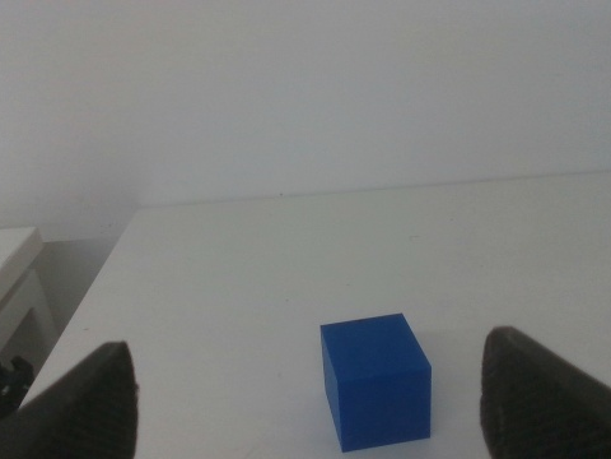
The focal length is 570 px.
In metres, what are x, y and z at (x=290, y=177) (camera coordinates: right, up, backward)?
(-0.016, 0.058, -0.646)

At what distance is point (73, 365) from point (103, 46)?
332 mm

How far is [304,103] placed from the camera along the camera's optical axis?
0.61 meters

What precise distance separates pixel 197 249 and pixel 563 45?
41.2cm

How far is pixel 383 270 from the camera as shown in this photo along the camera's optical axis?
1.606ft

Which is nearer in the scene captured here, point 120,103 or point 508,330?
point 508,330

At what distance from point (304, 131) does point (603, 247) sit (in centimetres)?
30.9

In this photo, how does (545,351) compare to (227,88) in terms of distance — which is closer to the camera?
(545,351)

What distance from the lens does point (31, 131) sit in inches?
24.66

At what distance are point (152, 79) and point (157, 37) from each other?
0.04 metres

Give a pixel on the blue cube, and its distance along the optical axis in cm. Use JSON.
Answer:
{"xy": [377, 380], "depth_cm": 29.2}

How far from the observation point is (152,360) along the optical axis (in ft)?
1.34

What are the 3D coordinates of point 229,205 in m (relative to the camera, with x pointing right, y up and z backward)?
(-0.086, 0.027, -0.649)

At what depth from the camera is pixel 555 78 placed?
0.59 metres

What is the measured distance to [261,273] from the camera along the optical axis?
50.7 centimetres

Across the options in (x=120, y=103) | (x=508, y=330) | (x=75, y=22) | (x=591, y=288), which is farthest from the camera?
(x=120, y=103)

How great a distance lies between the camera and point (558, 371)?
9.3 cm

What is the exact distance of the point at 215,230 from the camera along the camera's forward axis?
0.60m
